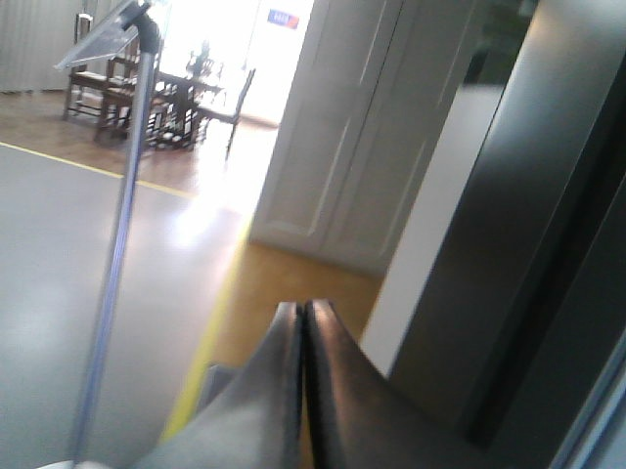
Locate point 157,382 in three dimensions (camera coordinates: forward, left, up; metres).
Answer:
(1.552, 0.463, -0.546)

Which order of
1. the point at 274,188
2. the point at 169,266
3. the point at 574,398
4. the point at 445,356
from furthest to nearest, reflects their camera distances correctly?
the point at 274,188
the point at 169,266
the point at 445,356
the point at 574,398

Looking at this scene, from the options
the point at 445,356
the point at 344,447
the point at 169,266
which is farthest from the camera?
the point at 169,266

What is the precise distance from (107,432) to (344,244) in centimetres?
194.7

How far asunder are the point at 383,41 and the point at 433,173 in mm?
1457

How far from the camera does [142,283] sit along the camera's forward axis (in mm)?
2130

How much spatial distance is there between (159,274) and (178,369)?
70.8cm

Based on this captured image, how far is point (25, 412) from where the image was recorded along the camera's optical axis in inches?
51.09

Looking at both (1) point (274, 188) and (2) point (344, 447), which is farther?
(1) point (274, 188)

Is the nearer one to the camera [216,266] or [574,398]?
[574,398]

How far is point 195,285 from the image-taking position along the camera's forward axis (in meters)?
2.244

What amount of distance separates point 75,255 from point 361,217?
162.4 cm

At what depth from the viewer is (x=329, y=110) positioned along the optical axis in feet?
9.268

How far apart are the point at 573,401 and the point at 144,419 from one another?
1.339m

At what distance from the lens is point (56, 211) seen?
2613mm

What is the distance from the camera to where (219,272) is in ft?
8.053

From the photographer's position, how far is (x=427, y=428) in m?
0.065

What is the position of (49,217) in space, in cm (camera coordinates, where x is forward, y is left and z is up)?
(251.9, 131.7, -2.2)

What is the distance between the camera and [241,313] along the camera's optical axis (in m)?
2.123

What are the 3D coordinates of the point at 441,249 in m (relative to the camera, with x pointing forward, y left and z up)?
(1.222, -0.356, -0.093)

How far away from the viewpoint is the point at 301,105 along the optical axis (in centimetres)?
280.4

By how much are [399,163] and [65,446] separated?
2256 millimetres

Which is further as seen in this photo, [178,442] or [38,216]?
[38,216]
